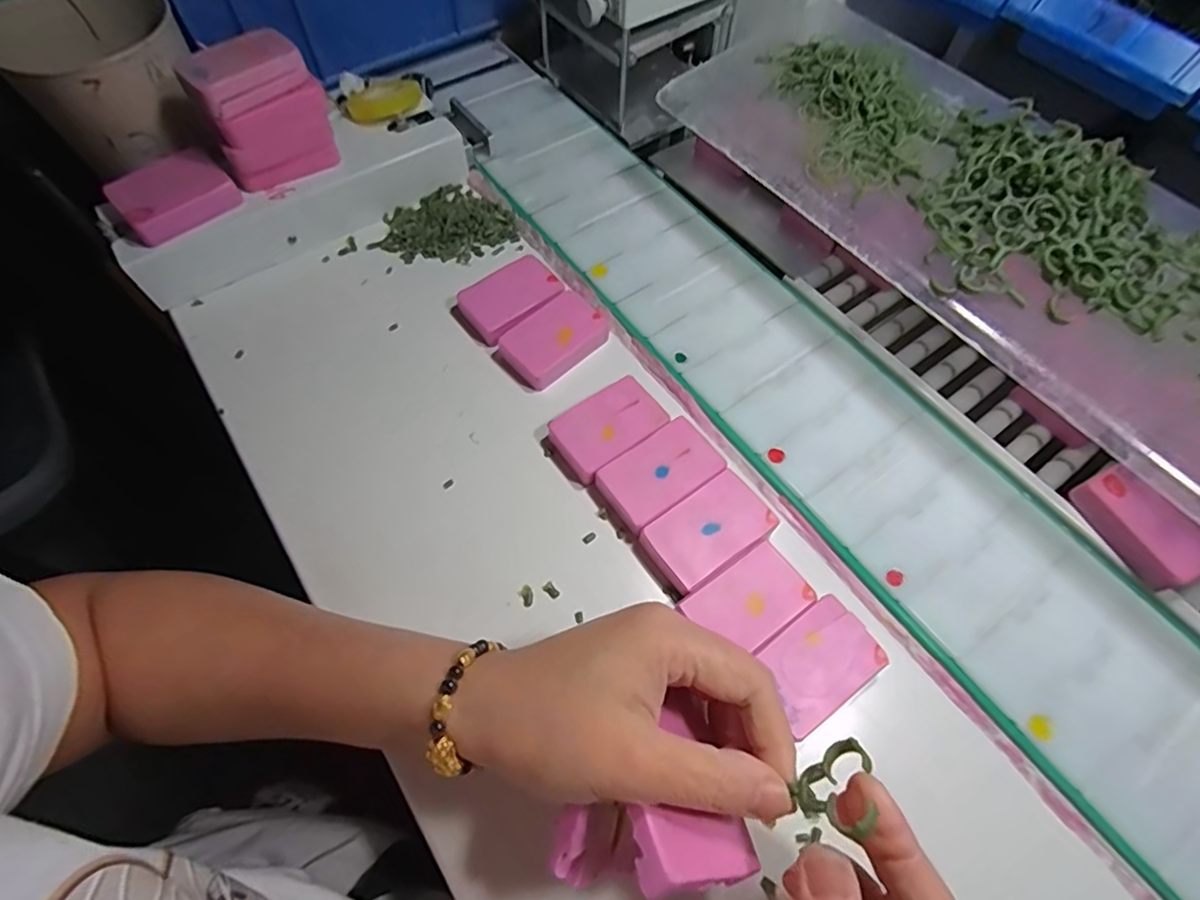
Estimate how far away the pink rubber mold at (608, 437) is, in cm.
37.0
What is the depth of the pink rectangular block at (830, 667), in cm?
30.3
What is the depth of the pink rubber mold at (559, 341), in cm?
40.0
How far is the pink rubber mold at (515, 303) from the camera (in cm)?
41.7
